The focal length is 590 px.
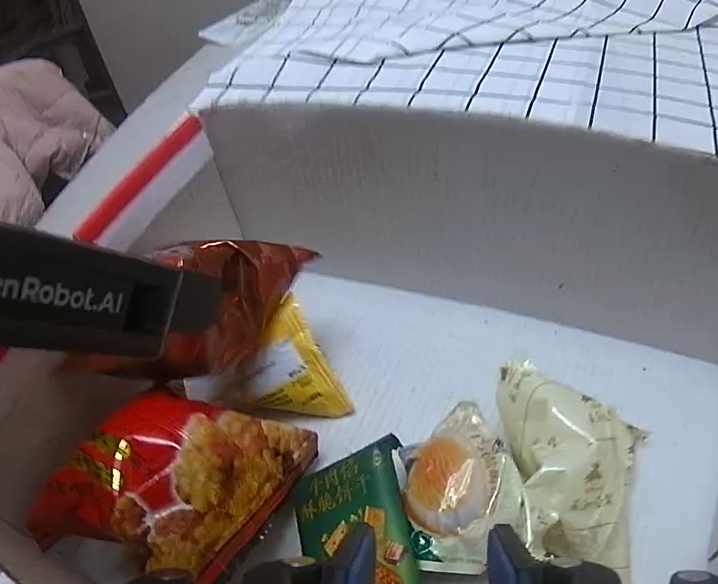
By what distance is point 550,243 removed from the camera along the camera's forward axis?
0.25 metres

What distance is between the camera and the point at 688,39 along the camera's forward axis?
0.49 metres

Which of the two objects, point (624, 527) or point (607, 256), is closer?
point (624, 527)

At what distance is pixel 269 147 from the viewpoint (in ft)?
0.93

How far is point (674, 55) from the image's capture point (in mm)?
468

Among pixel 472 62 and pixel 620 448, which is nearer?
pixel 620 448

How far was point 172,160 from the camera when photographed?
26.9 centimetres

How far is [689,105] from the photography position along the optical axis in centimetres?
40.2

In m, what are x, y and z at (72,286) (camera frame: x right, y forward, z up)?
(-0.051, 0.097, 0.003)

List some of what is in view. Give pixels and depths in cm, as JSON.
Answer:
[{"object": "black-gridded white tablecloth", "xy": [682, 74], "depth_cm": 43.9}]

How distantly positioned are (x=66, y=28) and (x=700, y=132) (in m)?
3.21

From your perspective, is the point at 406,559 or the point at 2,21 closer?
the point at 406,559

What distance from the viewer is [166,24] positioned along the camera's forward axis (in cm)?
100.7

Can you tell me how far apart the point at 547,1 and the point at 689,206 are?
0.48 metres

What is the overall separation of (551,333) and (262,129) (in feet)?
0.56

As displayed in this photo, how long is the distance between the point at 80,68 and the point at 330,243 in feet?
10.11

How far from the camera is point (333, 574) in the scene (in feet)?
0.32

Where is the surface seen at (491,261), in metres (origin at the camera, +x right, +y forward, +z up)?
(0.061, 0.271, 0.015)
